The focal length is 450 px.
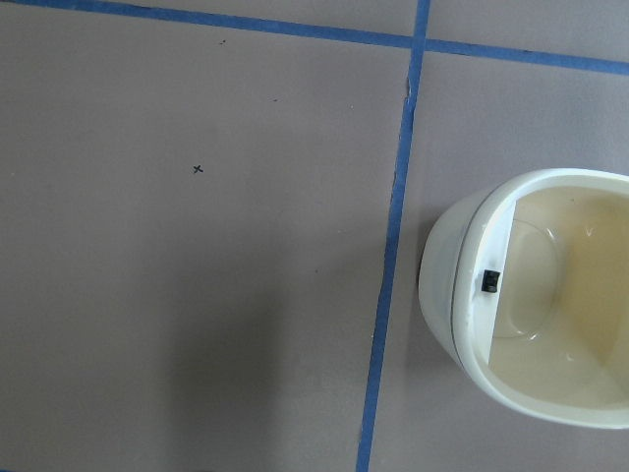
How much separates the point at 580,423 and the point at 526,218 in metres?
0.170

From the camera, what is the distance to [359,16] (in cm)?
37.3

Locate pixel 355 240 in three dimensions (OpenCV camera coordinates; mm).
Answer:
(32, 5, 374)

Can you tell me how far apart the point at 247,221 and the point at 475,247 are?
19.7 centimetres

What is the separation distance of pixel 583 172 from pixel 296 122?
21.7 cm

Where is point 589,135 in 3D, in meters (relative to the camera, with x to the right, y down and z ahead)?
(0.223, -0.081, 0.369)

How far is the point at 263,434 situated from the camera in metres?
0.375

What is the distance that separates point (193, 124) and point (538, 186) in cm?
26.7

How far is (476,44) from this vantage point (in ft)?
1.219

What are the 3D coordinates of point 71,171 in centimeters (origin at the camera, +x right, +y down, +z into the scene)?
(-20.4, -5.2, 37.8)

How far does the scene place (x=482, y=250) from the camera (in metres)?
0.237

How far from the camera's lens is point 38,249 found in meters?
0.379

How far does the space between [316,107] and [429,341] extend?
213mm

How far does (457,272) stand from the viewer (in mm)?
244

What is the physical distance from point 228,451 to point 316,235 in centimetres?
19.3

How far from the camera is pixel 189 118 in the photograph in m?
0.377

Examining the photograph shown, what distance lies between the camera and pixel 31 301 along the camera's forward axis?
379 millimetres

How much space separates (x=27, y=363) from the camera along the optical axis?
0.379 metres
